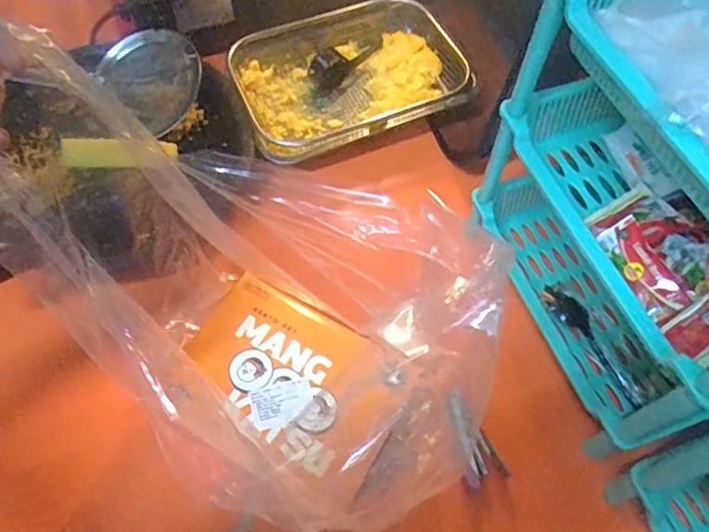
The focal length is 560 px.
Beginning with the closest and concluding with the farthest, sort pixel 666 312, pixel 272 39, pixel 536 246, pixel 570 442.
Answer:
pixel 666 312 < pixel 570 442 < pixel 536 246 < pixel 272 39

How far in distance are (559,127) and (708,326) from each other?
224 mm

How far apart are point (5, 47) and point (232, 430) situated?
374mm

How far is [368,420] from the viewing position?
524 millimetres

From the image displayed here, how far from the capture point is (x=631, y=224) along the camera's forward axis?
0.496 m

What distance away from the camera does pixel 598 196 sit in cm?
55.4

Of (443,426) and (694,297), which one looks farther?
(443,426)

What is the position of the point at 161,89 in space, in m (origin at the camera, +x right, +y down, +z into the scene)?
(-0.245, -0.224, 0.703)

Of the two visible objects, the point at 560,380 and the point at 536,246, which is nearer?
the point at 560,380

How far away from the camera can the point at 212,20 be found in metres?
0.787

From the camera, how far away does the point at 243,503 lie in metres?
0.515

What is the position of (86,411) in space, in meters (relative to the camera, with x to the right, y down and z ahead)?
(-0.279, 0.151, 0.571)

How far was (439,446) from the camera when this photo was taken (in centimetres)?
53.5

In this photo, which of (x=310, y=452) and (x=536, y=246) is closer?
(x=310, y=452)

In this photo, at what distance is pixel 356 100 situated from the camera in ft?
2.675

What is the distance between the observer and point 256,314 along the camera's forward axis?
0.581 metres

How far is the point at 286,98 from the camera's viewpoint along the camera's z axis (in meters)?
0.795

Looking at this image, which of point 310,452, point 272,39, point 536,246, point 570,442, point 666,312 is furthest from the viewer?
point 272,39

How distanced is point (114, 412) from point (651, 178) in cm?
56.9

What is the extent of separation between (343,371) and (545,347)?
213 mm

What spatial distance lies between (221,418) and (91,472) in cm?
14.4

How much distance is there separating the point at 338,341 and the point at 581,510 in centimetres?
28.4

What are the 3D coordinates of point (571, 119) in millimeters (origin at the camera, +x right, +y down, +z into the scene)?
(208, -142, 557)
